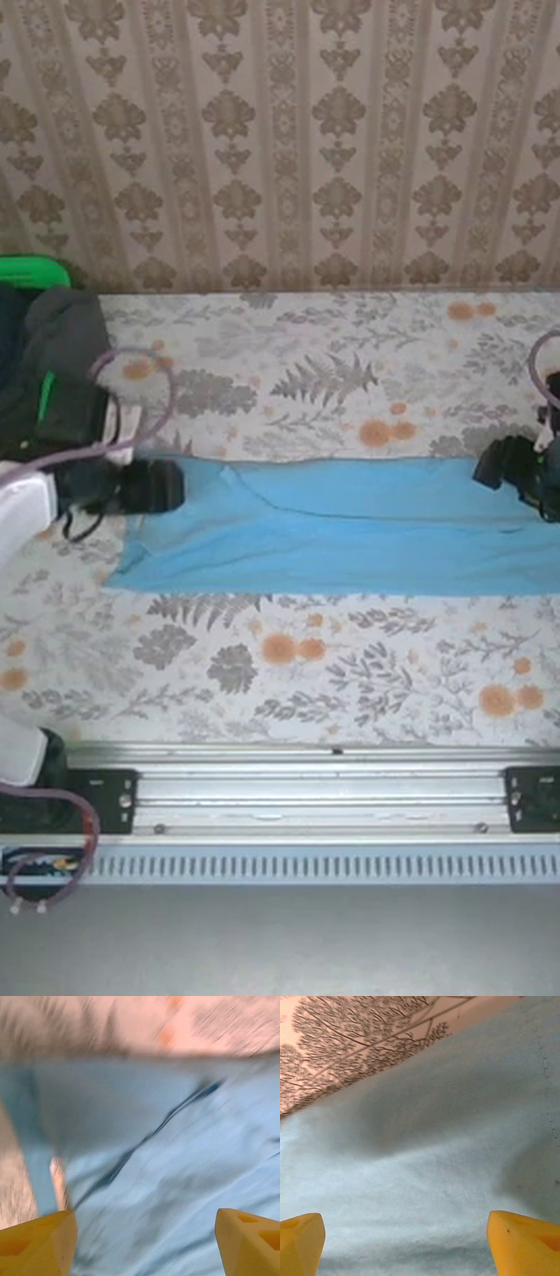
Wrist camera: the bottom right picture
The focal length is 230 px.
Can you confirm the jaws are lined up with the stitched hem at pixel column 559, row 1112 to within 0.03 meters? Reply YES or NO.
NO.
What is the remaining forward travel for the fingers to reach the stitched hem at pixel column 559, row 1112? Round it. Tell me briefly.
Looks like 0.02 meters.
